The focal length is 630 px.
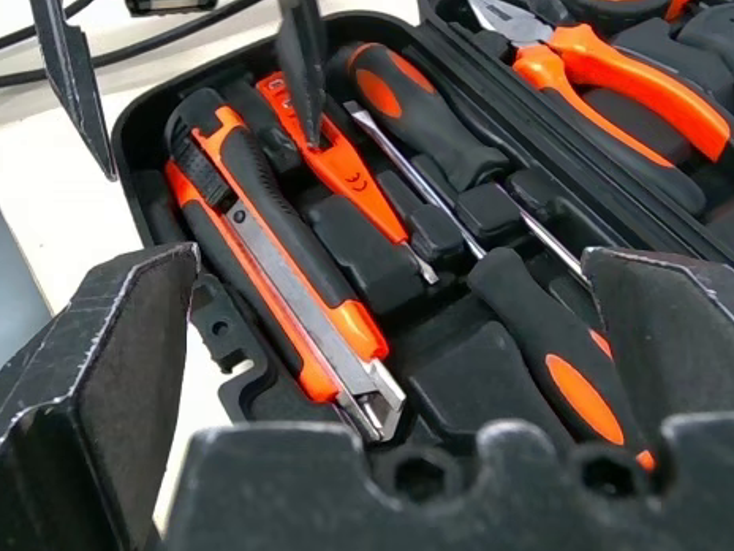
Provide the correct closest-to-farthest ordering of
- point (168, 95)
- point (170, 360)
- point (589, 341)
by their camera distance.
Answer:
point (170, 360) → point (589, 341) → point (168, 95)

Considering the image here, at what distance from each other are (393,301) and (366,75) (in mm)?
108

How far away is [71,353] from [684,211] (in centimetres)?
20.9

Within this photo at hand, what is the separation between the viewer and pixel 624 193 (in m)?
0.221

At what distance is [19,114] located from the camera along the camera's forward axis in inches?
11.45

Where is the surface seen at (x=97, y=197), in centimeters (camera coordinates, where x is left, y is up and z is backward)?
(11.4, 3.3, -26.0)

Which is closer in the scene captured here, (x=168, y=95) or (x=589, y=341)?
(x=589, y=341)

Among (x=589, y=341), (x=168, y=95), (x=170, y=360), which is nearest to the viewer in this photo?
(x=170, y=360)

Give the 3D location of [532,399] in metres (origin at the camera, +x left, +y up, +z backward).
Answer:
(-0.048, -0.036, -0.185)

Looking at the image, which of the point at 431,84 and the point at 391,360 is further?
the point at 431,84

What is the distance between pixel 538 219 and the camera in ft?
0.739

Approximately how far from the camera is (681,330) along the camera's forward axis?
7.7cm

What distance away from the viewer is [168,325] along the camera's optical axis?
86 millimetres

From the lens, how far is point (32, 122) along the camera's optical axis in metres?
0.287

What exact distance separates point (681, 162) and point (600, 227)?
0.173 ft

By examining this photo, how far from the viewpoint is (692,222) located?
0.213m

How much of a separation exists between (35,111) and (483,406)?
249 mm

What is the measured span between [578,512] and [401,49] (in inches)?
10.27

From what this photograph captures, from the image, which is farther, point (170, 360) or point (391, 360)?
point (391, 360)

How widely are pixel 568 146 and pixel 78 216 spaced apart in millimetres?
197

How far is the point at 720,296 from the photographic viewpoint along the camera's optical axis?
0.235 ft

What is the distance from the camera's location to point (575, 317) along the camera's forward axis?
201 millimetres

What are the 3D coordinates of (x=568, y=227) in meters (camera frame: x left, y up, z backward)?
(-0.072, 0.017, -0.225)
